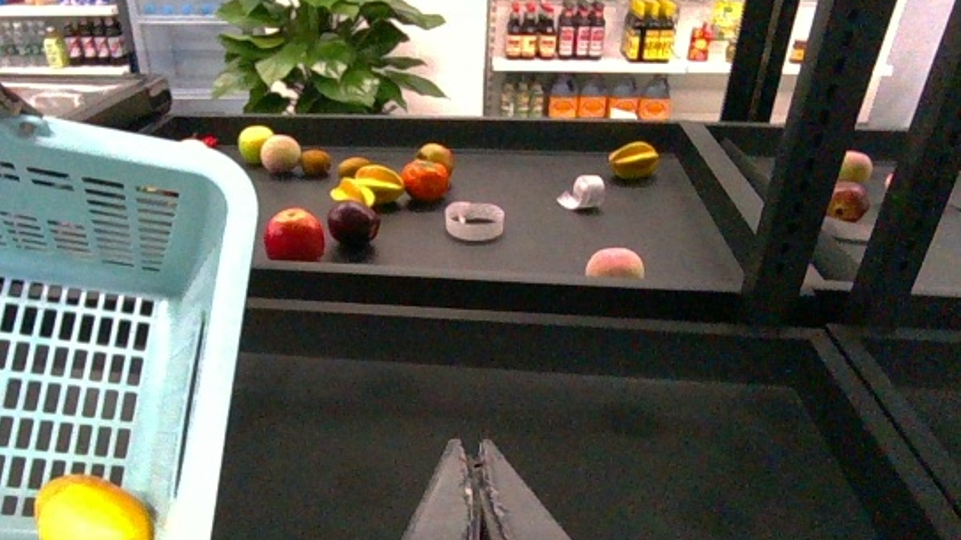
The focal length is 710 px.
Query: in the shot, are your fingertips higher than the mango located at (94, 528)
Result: yes
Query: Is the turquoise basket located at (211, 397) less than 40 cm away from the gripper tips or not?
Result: yes
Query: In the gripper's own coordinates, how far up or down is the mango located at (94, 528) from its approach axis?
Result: 26.8 cm down
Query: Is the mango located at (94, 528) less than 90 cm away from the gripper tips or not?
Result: yes
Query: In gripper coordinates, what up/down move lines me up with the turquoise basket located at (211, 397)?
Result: 16.2 cm down
